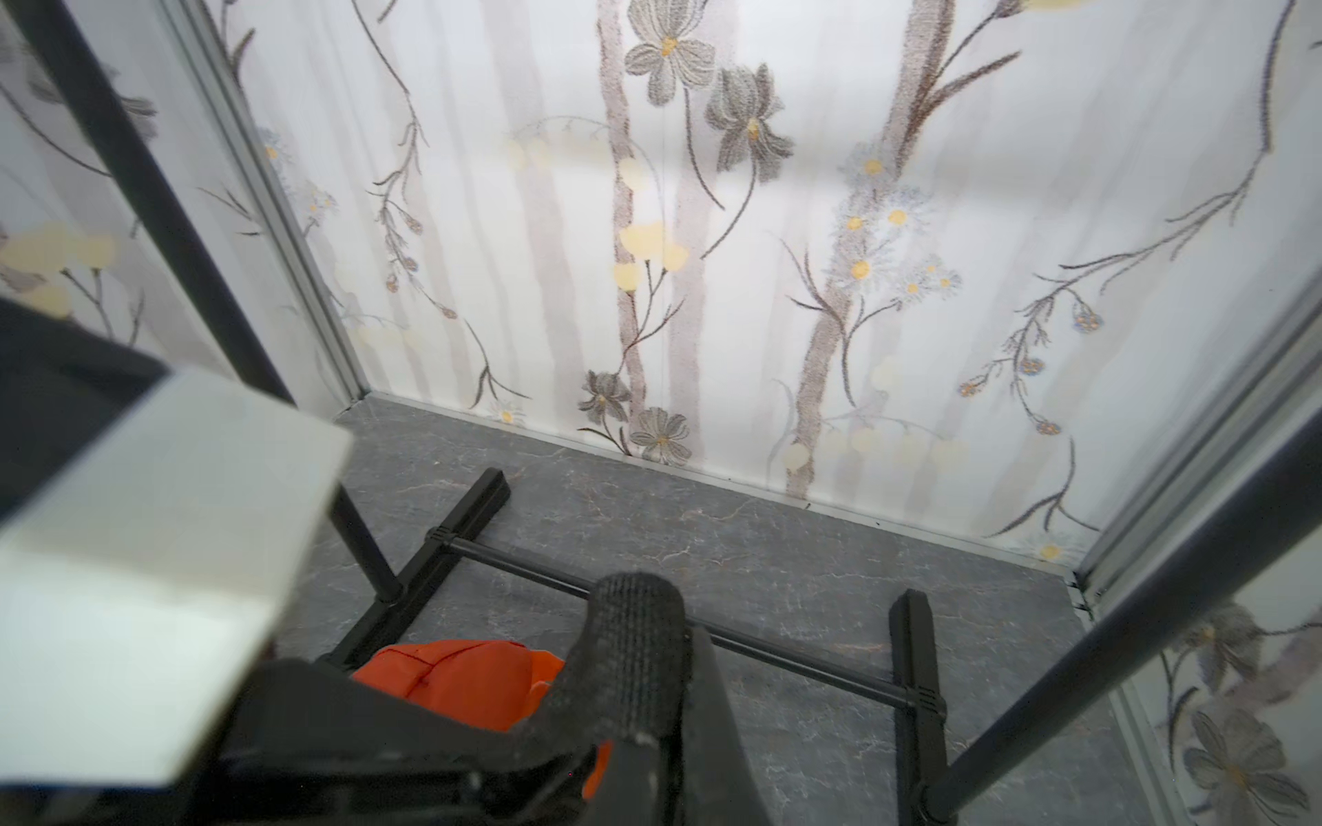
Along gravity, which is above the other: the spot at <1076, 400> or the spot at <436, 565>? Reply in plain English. Of the spot at <1076, 400> and the spot at <436, 565>, the spot at <1076, 400> is higher.
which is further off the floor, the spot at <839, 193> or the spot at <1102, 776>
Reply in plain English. The one that's higher is the spot at <839, 193>.
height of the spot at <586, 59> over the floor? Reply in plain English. Relative to the floor, the height of the spot at <586, 59> is 500mm.
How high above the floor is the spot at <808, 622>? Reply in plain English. Relative to the floor, the height of the spot at <808, 622> is 0mm.
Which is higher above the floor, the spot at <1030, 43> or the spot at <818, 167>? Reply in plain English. The one that's higher is the spot at <1030, 43>.
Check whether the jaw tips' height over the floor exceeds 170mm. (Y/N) Y
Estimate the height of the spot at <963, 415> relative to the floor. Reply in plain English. Relative to the floor, the height of the spot at <963, 415> is 169mm.
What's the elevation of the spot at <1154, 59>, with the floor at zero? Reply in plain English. The spot at <1154, 59> is 512mm above the floor.
